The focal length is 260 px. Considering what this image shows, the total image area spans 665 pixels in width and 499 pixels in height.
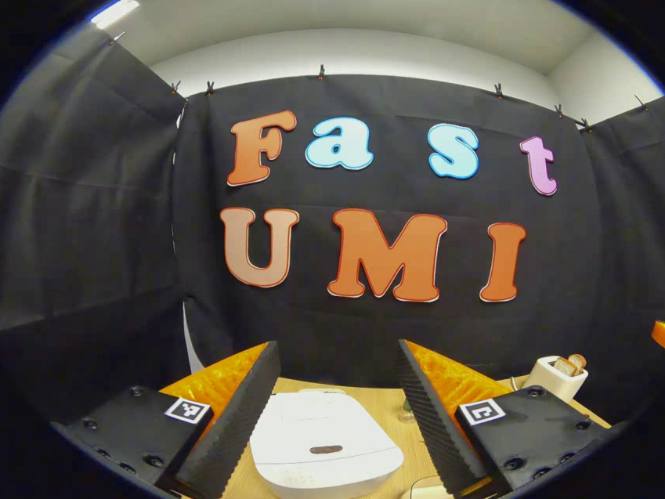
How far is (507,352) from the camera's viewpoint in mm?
711

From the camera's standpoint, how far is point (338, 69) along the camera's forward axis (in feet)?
2.615

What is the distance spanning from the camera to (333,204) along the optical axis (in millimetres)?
802

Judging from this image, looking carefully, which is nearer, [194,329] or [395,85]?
[395,85]

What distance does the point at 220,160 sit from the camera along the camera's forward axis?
2.896ft

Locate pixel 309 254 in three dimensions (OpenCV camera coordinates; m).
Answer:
(-0.075, 0.018, 0.823)

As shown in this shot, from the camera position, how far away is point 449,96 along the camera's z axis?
71.9cm

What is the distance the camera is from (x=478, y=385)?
8.1 centimetres

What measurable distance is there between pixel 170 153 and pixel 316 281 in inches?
35.42

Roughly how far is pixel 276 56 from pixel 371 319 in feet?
4.517

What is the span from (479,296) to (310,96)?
3.427 feet

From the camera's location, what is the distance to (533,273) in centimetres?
68.4

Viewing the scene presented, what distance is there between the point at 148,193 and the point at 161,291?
0.435 m

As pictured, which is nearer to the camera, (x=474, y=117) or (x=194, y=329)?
(x=474, y=117)

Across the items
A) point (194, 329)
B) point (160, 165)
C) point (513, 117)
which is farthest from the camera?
point (194, 329)

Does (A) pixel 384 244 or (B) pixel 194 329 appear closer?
(A) pixel 384 244

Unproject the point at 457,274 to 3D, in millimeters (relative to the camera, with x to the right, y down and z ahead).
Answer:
(407, 95, 739)

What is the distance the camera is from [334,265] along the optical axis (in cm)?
80.8

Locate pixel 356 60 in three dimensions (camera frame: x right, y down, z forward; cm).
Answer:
(10.2, -92.0, 78.0)

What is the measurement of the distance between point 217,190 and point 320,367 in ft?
2.862

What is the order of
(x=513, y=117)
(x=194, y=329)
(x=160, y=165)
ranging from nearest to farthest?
(x=513, y=117)
(x=160, y=165)
(x=194, y=329)

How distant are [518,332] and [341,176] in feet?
3.033

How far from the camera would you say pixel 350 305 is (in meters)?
0.806
